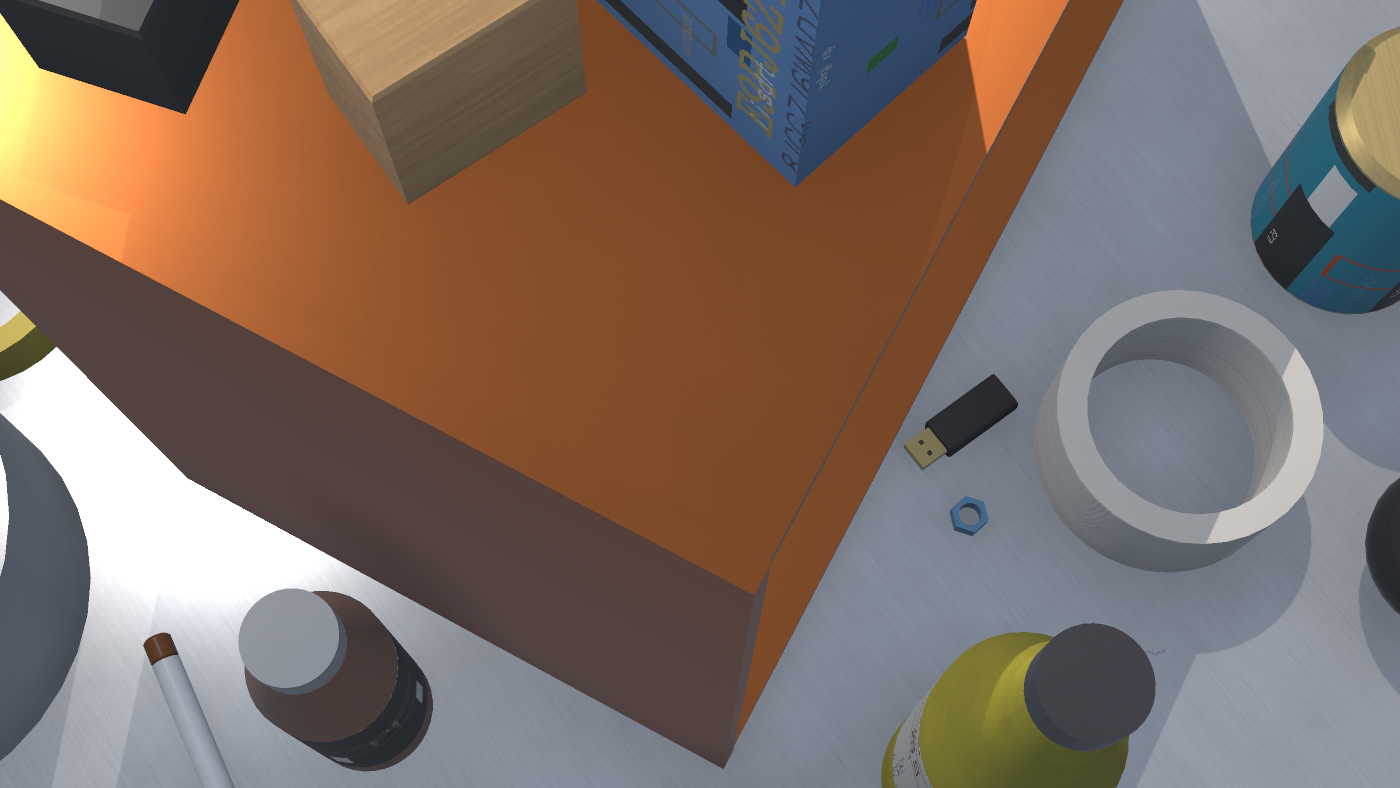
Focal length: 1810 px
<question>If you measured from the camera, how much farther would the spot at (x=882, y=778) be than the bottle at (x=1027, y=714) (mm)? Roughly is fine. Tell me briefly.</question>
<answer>Roughly 196 millimetres farther from the camera.</answer>
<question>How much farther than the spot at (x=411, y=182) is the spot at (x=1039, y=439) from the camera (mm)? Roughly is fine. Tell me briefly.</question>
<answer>The spot at (x=1039, y=439) sits 313 millimetres further back.</answer>
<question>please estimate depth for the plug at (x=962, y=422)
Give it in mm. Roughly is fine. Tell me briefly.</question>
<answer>That's 704 millimetres.</answer>
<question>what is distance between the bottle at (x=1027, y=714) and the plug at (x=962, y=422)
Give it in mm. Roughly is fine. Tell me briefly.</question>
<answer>Just about 246 millimetres.</answer>
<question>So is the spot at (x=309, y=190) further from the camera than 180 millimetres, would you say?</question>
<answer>Yes.</answer>
